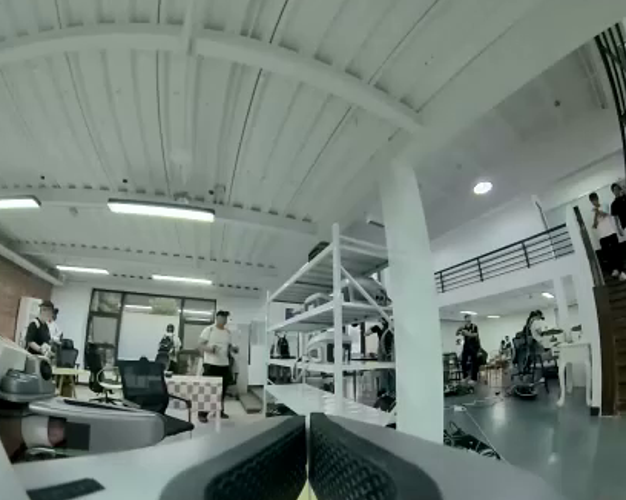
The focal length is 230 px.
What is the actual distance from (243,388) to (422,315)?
4988 millimetres

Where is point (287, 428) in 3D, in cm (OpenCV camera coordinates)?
(-1.1, 7.9, 8.3)

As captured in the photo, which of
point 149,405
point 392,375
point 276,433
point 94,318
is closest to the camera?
point 276,433

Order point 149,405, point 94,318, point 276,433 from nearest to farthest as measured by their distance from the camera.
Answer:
point 276,433 → point 149,405 → point 94,318

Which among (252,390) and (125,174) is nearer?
(125,174)

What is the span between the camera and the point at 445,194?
6.05 m

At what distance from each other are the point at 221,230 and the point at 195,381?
215.3cm

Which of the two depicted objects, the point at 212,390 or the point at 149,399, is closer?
the point at 149,399

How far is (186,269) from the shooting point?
438.0 cm

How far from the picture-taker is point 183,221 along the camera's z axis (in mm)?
3107

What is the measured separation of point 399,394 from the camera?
1257 millimetres

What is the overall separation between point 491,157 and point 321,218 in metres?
5.00

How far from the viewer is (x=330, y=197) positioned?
2.74 m

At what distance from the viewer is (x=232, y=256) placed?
13.987 feet

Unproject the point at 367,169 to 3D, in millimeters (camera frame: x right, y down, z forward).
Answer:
(525, -796, 2255)

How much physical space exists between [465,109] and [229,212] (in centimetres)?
255.3

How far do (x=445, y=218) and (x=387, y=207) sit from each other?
6076 millimetres

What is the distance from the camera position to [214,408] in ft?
6.55

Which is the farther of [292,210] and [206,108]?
[292,210]

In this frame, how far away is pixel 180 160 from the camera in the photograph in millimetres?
1806

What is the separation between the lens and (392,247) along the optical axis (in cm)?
168.8

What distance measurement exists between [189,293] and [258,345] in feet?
7.09

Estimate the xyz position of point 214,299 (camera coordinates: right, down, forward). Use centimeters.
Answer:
(-248.6, 118.6, 542.1)
